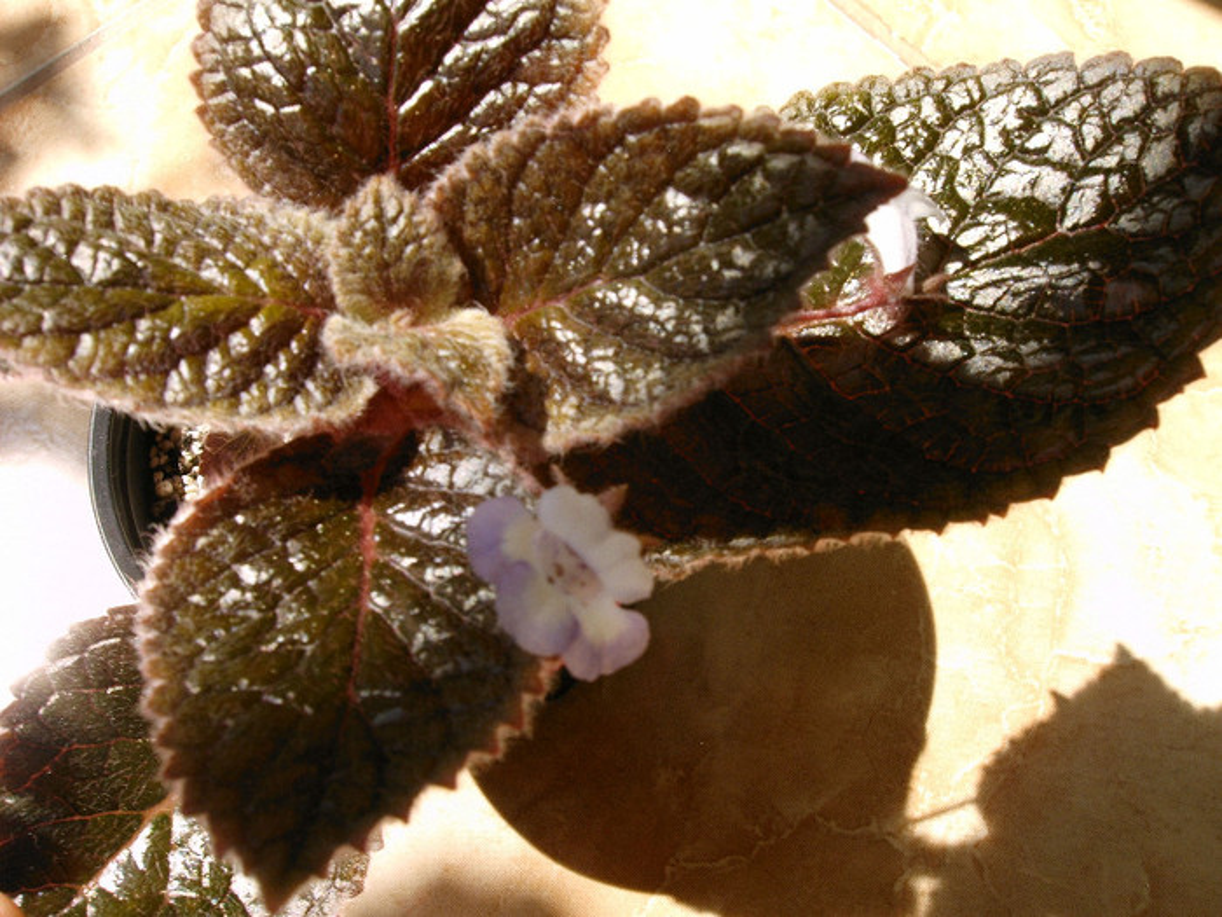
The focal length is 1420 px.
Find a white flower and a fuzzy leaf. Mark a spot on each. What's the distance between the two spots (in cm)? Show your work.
White flower: at (562, 579), depth ~ 23.6 cm
Fuzzy leaf: at (648, 247), depth ~ 23.9 cm
Offset across the image ~ 5.7 cm
Depth offset = 23.9 - 23.6 = 0.3 cm
Total distance = sqrt(offset across the image**2 + depth offset**2) = sqrt(5.7**2 + 0.3**2) = 5.7 cm
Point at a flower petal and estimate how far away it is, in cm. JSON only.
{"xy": [535, 612], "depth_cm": 23.1}
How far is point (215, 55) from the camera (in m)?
0.272
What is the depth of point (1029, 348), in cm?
27.2
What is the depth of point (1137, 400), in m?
0.267
